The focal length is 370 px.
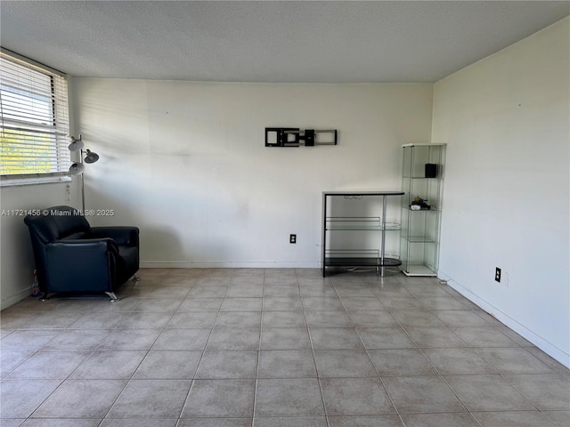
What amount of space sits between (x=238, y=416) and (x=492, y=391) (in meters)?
1.46

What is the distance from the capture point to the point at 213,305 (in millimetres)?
3418

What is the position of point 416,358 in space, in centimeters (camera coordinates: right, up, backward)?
(89, -98, -247)

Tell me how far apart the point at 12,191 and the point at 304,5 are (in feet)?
9.77

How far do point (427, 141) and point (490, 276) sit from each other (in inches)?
75.9

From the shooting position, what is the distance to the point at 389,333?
287cm

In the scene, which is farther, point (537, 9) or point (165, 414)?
point (537, 9)

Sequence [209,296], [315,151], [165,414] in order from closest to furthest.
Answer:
1. [165,414]
2. [209,296]
3. [315,151]

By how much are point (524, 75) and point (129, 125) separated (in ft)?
13.3

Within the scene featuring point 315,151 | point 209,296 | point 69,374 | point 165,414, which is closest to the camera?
point 165,414

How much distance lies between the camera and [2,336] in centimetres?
275

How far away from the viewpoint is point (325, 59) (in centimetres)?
340

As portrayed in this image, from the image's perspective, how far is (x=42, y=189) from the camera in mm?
3709

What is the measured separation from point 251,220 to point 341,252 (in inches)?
47.8

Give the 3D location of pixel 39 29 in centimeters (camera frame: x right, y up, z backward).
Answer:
(-184, 138, -275)

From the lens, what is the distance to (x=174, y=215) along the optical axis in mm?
4566

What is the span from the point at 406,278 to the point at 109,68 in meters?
4.00

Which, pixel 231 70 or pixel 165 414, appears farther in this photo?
pixel 231 70

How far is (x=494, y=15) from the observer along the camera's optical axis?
2400mm

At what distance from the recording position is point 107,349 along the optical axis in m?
2.58

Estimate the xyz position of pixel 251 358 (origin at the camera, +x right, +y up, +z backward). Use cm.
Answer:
(-23, -98, -247)

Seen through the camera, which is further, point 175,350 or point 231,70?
point 231,70

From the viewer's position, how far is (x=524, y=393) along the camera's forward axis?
2102 millimetres
